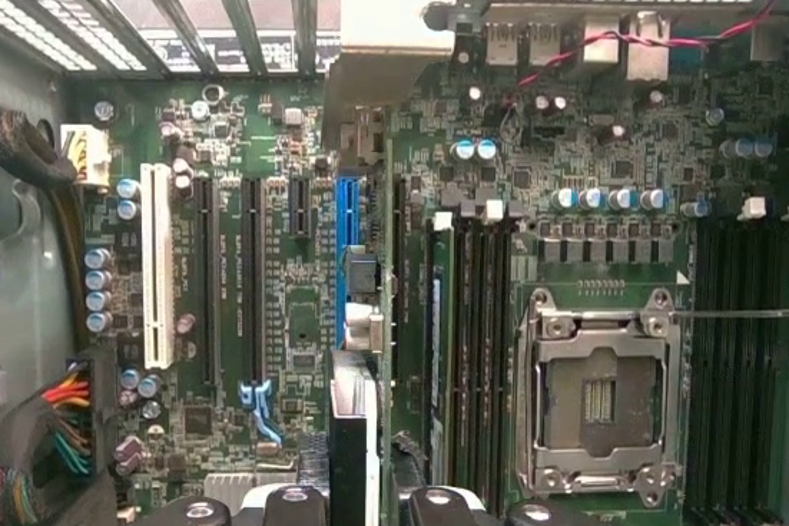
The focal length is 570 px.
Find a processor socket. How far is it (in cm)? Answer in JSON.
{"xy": [596, 373], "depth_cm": 25.5}
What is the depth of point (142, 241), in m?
0.238
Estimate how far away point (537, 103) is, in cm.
23.7
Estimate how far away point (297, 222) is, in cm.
24.1
